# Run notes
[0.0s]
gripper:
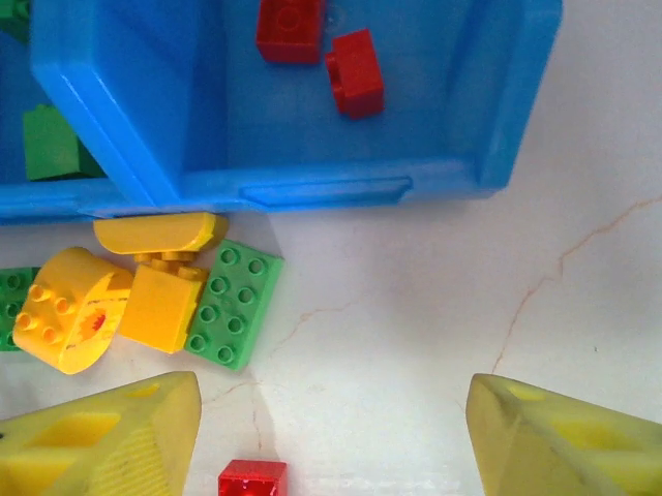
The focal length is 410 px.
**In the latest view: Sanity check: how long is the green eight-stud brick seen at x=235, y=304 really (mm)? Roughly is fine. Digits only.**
63

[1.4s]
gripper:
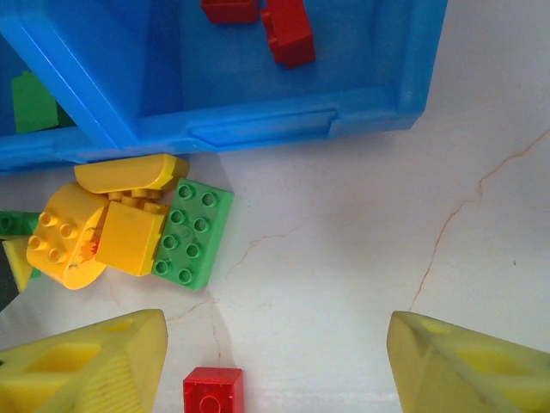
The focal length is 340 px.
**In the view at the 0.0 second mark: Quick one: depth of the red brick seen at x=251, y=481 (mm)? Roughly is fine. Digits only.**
203

